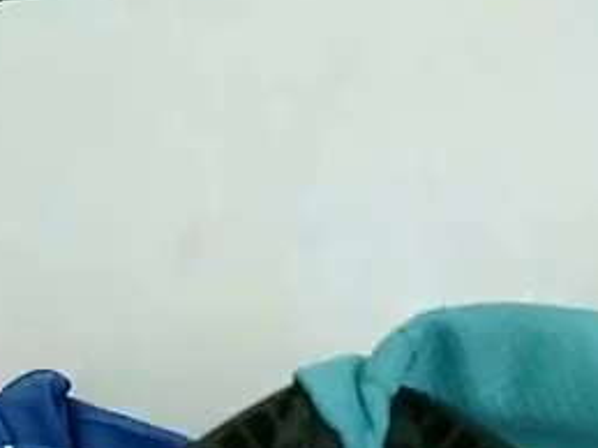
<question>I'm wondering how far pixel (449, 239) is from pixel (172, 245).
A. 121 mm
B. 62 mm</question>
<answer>A</answer>
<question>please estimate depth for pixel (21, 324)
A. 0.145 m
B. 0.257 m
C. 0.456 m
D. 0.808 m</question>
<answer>C</answer>
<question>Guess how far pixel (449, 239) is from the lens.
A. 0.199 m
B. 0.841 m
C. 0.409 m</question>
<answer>C</answer>
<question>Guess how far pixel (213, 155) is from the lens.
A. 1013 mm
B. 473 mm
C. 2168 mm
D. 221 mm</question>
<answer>B</answer>
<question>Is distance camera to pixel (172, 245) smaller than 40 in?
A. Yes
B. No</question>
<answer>A</answer>
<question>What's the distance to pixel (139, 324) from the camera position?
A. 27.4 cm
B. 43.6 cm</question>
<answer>B</answer>
